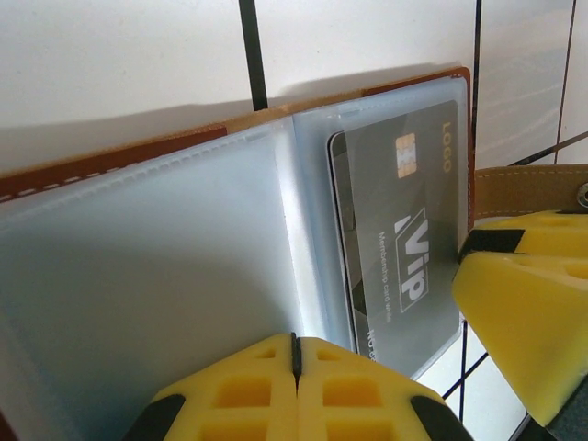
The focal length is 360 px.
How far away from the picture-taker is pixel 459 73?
0.409 feet

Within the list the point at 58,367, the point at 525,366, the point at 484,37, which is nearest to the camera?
the point at 58,367

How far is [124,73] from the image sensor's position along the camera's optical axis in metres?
0.06

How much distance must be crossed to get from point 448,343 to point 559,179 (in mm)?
75

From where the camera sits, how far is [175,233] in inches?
2.77

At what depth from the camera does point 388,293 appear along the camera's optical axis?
0.10 metres

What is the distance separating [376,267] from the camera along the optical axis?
9.8 centimetres

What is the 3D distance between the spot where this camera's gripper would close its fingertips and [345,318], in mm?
16

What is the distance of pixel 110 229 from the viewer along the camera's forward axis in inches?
2.50

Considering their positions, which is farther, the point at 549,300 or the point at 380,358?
the point at 380,358

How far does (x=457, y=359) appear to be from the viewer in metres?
0.17

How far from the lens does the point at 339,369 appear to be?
7.3cm

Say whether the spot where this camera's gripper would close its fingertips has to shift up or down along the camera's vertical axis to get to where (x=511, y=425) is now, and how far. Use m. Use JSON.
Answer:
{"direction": "down", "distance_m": 0.107}

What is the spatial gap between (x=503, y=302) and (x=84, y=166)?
0.10 meters

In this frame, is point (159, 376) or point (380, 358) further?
point (380, 358)

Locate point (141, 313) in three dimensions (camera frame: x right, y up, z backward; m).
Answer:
(-0.029, -0.017, -0.069)

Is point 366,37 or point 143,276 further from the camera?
point 366,37

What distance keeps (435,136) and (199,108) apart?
67 millimetres

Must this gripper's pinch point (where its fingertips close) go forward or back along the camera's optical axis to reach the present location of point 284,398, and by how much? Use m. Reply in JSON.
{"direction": "back", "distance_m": 0.031}

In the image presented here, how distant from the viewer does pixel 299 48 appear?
0.281ft

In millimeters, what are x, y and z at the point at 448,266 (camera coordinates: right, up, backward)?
(53, -15, -123)

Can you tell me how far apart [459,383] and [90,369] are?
0.578 ft

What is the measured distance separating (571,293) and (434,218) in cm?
4.1

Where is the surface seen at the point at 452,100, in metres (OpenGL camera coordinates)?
(0.047, 0.036, -0.107)

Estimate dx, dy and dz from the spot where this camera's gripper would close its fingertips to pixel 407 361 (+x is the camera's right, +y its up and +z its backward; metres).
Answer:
(0.036, -0.011, -0.023)

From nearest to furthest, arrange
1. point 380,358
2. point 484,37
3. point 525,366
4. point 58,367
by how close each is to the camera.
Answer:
1. point 58,367
2. point 525,366
3. point 380,358
4. point 484,37

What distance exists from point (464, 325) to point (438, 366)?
0.02 m
